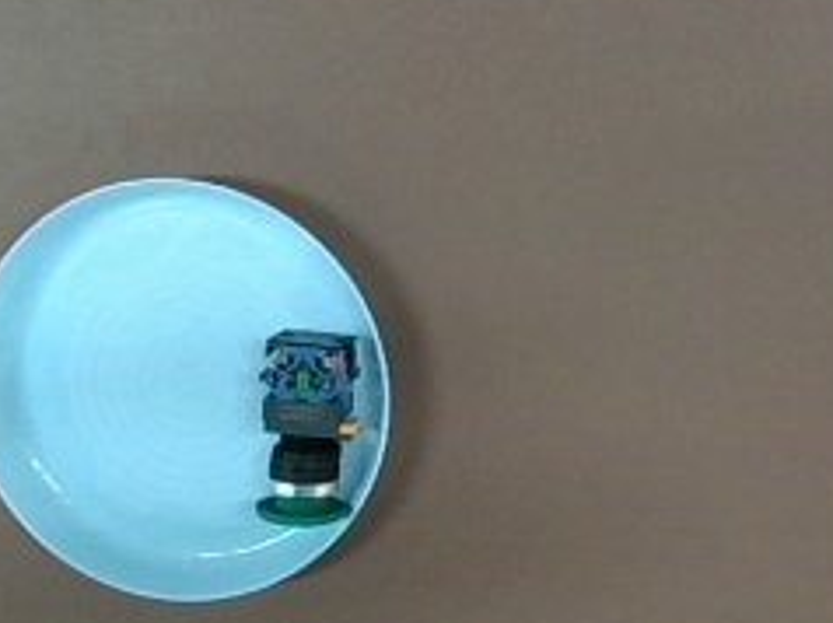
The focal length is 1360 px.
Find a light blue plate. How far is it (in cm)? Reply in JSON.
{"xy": [124, 323], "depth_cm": 59.0}
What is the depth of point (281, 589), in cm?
60.6
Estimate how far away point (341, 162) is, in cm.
57.8
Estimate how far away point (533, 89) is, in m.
0.569
